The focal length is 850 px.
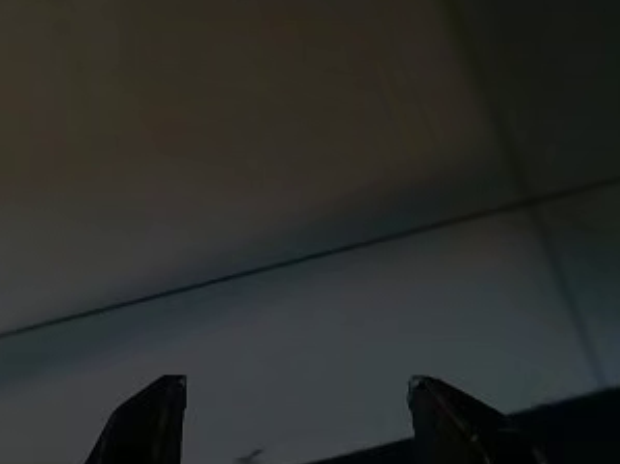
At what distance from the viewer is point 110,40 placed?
77.9cm

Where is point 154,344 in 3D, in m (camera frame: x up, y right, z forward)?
(-0.089, -0.122, 0.652)

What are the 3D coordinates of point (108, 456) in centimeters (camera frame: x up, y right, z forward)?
(-2.5, -2.2, 9.0)

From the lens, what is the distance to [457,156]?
0.747 m

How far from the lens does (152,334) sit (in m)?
0.657

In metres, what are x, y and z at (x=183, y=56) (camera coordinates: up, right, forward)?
(0.161, -0.117, 0.777)

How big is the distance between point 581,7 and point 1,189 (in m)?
0.555

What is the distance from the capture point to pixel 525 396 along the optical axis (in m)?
0.626

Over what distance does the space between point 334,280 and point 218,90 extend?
0.700ft

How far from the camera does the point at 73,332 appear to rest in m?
0.658

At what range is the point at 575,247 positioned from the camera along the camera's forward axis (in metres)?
0.712

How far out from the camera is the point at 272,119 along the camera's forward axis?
75.9 cm

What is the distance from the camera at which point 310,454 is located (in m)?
0.603

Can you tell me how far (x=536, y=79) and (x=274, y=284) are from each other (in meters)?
0.310

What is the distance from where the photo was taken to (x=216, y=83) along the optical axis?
76.9cm
